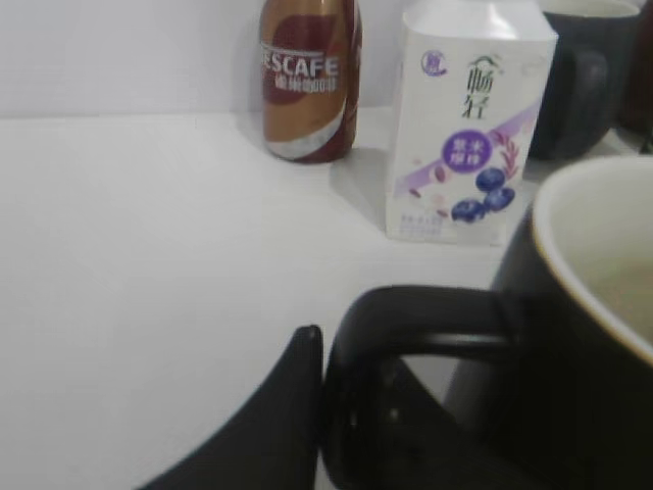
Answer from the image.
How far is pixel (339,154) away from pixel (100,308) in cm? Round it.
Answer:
16 cm
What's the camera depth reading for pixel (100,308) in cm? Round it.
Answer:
19 cm
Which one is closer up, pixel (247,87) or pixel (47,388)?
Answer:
pixel (47,388)
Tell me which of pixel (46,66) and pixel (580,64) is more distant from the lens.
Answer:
pixel (46,66)
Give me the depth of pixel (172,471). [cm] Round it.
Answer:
6 cm
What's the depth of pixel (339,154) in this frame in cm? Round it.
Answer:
29 cm
